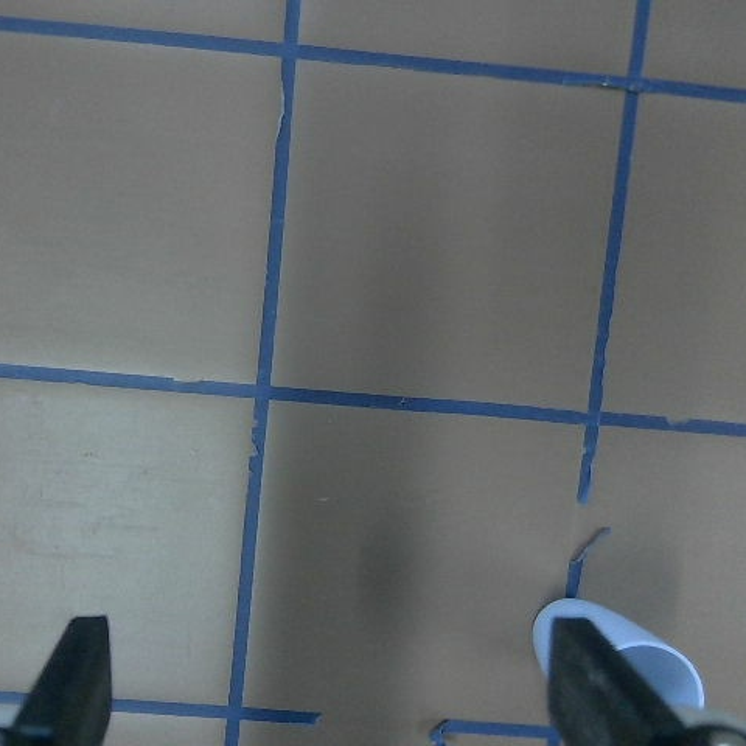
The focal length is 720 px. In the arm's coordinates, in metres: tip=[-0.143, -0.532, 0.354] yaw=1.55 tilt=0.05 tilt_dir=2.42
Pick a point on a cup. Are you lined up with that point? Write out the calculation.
Cup: at (665, 669)
Spot straight below the gripper: (269, 422)
Error right in the picture ≈ 0.246 m
Error up in the picture ≈ -0.149 m
Picture right, in the arm's axes = (cos(yaw), sin(yaw)) = (cos(1.55), sin(1.55)) = (0.021, 1.000)
Picture up, in the arm's axes = (-sin(yaw), cos(yaw)) = (-1.000, 0.021)
Move = error right · picture right + error up · picture up = 0.246 · (0.021, 1.000) + (-0.149) · (-1.000, 0.021) = (0.154, 0.243) m
Goal = tip + move = (-0.143, -0.532) + (0.154, 0.243) = (0.011, -0.289) m
Distance to move = √(0.154² + 0.243²) = 0.288 m
Lined up (within 0.02 m)? 0.288 ≥ 0.02, so no
